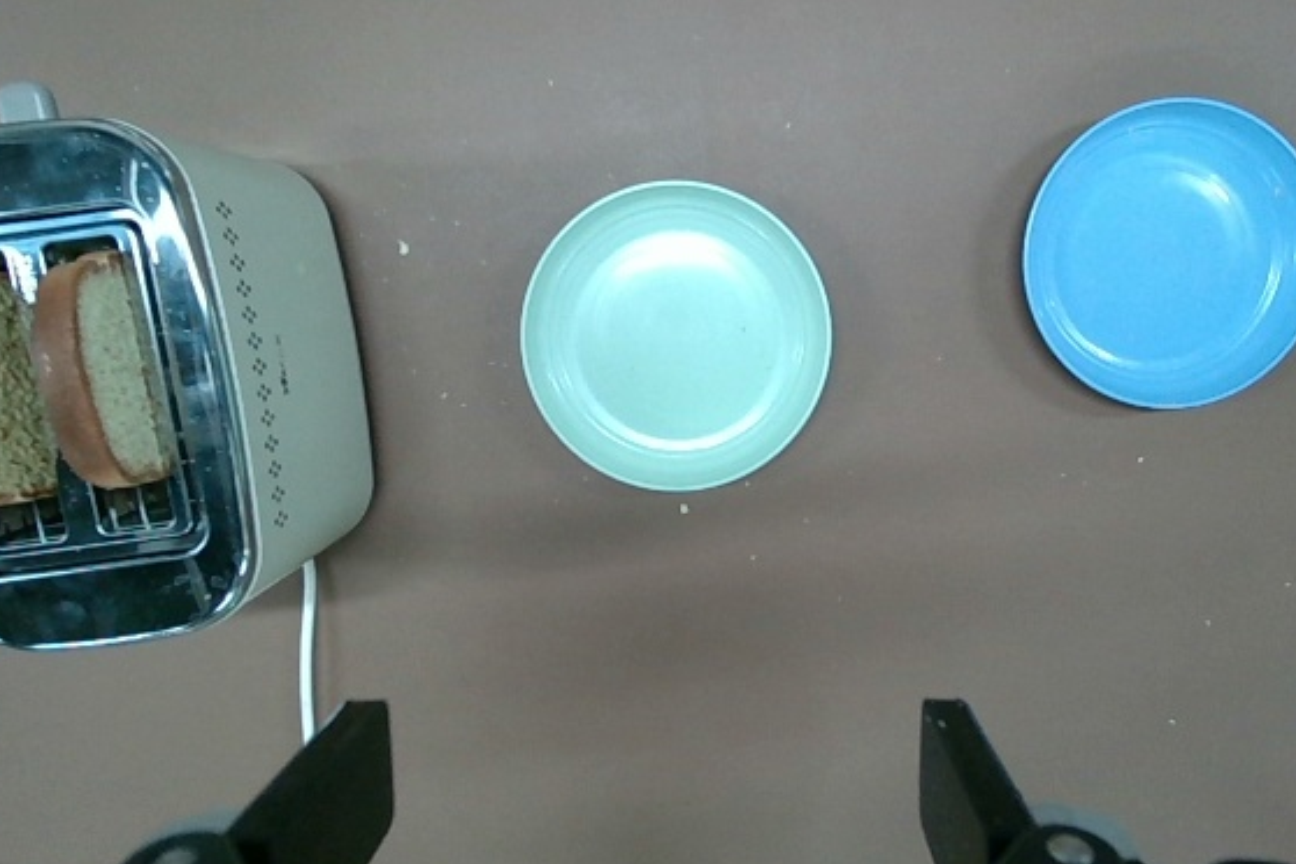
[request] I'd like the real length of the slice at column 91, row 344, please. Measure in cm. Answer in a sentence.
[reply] It's 9.9 cm long.
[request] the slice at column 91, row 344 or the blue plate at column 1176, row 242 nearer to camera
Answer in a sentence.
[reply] The closer one is the slice.
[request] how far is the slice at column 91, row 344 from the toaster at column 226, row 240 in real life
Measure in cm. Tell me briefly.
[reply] Just about 8.2 cm.
